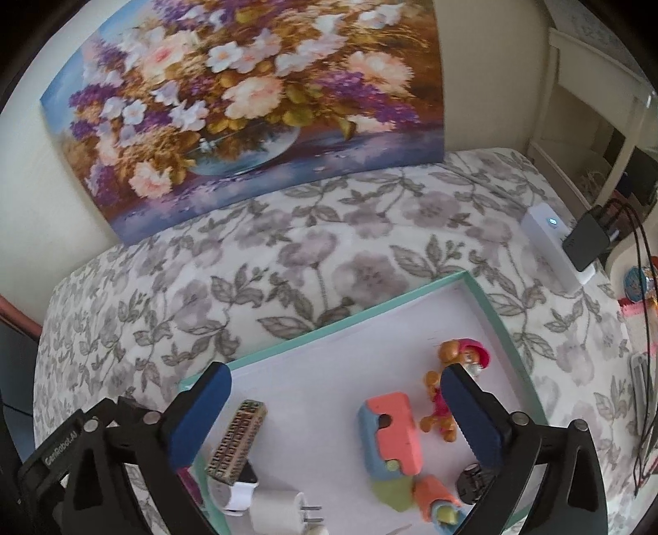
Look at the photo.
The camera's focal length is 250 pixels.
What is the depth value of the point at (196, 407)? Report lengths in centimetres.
Depth: 7.4 centimetres.
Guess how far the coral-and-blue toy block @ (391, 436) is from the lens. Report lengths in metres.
Approximately 0.163 metres.
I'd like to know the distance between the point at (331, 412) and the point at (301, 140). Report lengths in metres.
Around 0.318 metres, point to point.
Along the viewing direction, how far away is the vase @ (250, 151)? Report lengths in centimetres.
29.3 centimetres, roughly.
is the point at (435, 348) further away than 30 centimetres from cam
No.
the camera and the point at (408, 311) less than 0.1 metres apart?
No.
